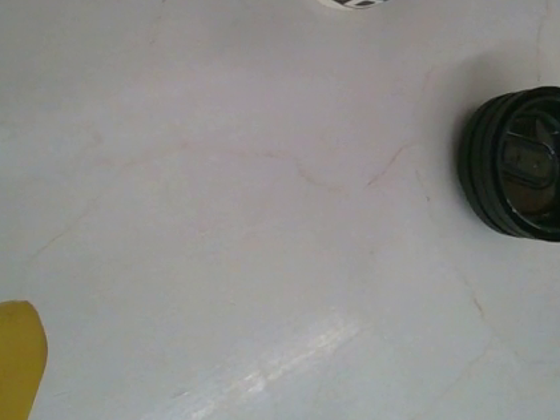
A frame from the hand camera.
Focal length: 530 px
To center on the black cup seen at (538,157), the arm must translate right.
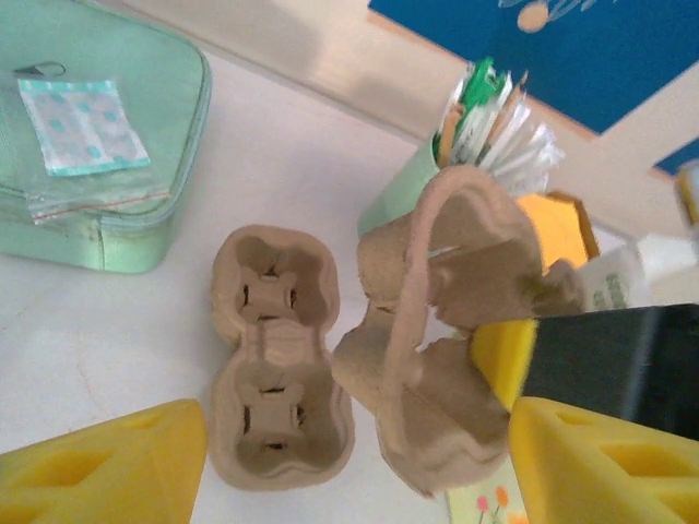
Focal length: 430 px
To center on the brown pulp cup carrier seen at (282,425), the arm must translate left.
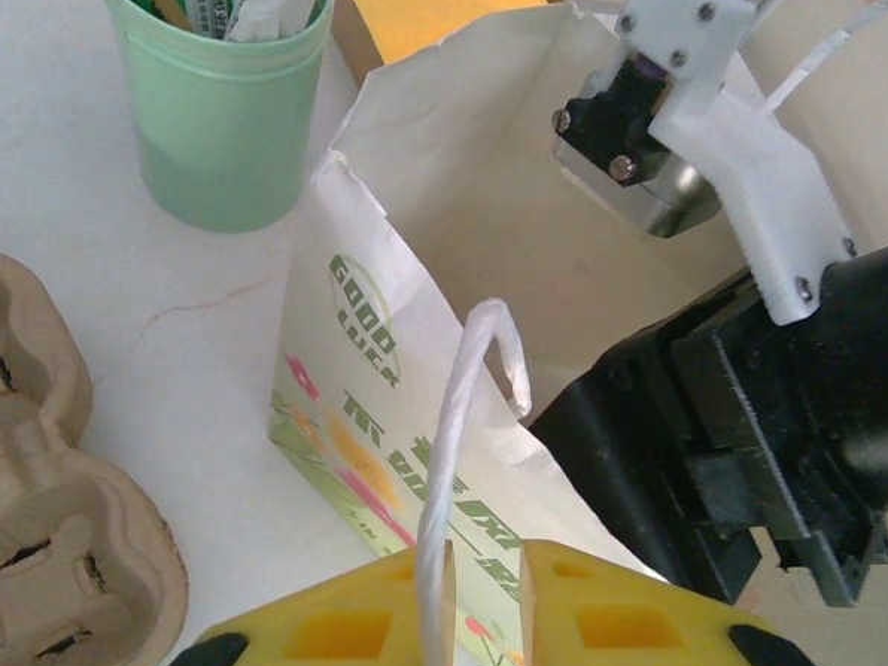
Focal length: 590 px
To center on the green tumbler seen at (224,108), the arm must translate left.
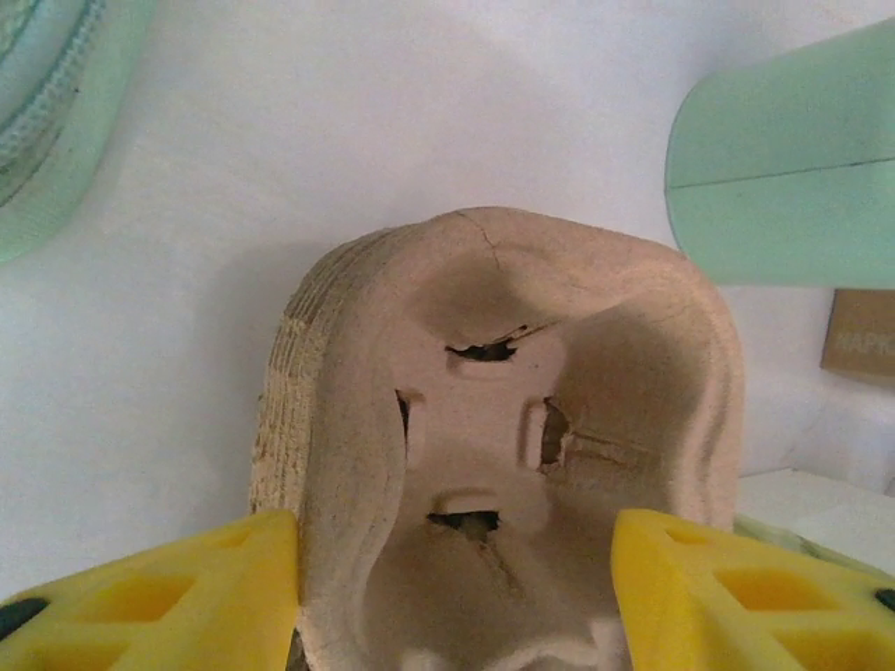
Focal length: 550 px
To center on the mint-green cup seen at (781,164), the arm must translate right.
